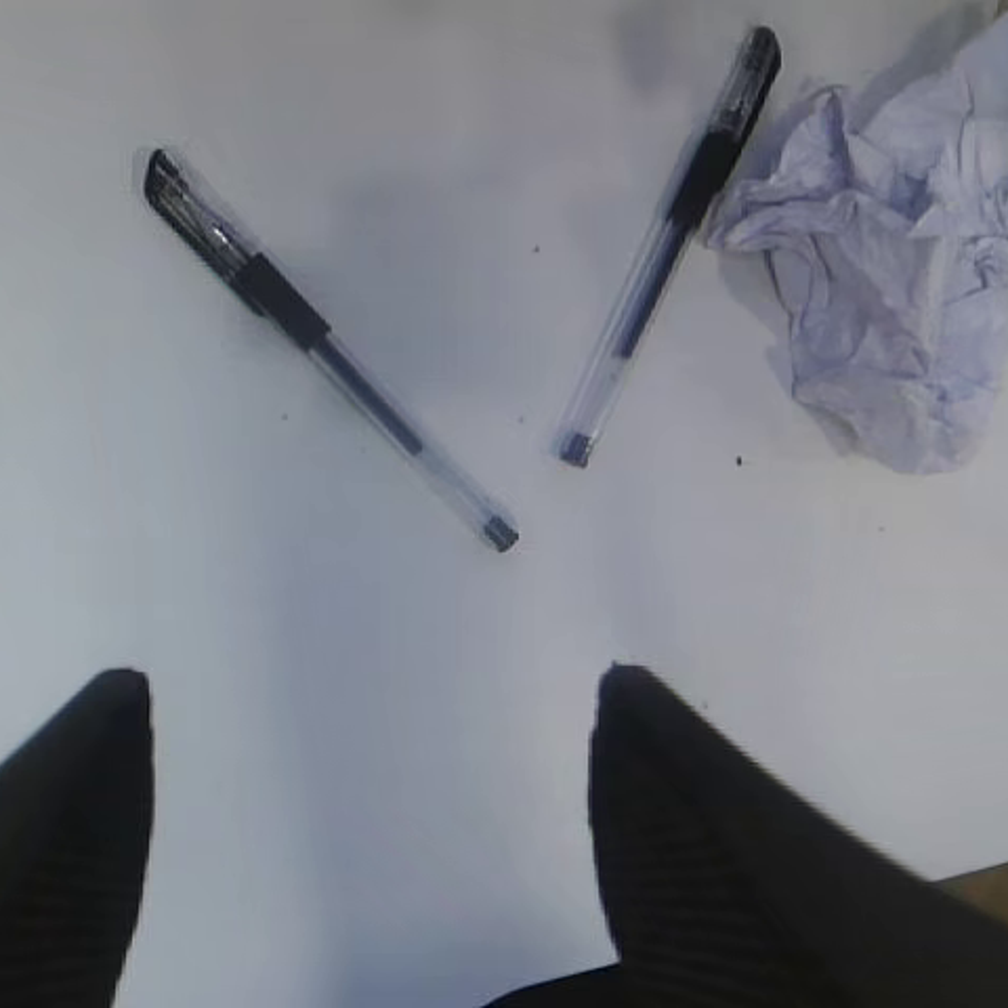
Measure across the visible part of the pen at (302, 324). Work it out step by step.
Real size ≈ 15.2 cm
Edge pixels: (149, 164), (514, 545)
Size in the image = sqrt((514 - 149)^2 + (545 - 164)^2) = 528 px
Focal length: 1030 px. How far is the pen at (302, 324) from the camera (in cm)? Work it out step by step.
Depth = focal length * real size / size in the image = 1030 * 15.2 / 528 = 29.7 cm
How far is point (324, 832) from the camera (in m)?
0.301
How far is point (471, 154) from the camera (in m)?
0.313
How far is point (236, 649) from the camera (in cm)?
29.7
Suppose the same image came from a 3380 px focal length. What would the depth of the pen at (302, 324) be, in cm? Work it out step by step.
Depth = focal length * real size / size in the image = 3380 * 15.2 / 528 = 97.3 cm
